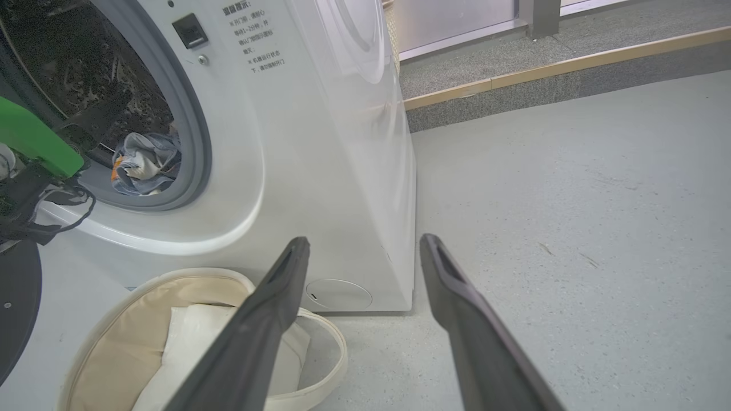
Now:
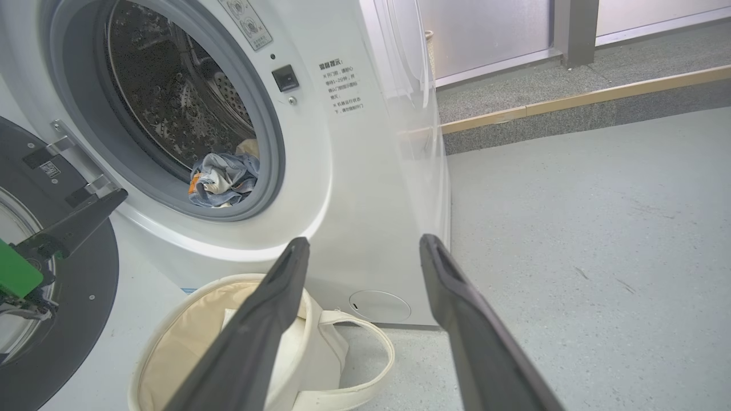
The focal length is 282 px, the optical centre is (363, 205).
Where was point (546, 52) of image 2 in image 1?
[511, 23]
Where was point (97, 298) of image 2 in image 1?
[16, 305]
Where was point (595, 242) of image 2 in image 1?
[559, 216]
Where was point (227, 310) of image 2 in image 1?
[174, 309]
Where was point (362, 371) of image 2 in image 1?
[324, 363]
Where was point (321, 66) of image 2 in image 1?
[225, 11]
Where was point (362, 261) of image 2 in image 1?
[313, 249]
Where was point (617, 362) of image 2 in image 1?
[581, 338]
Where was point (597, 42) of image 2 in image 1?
[562, 12]
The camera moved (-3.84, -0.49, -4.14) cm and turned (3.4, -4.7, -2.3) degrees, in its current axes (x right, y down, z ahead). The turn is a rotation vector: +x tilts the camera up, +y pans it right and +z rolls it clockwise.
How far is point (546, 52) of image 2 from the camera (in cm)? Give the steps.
Match in image 1: (511, 23)
Lens distortion: small
With the camera's turn undone = (511, 23) rotated by (-3.4, 4.7, 2.3) degrees = (543, 44)
Shift in y = 44 − 52 = -8 px, too small to triangulate
Depth ≈ 101.8 cm
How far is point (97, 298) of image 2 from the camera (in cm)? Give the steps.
Match in image 1: (16, 305)
Lens distortion: too large to triangulate
Depth ≈ 44.4 cm
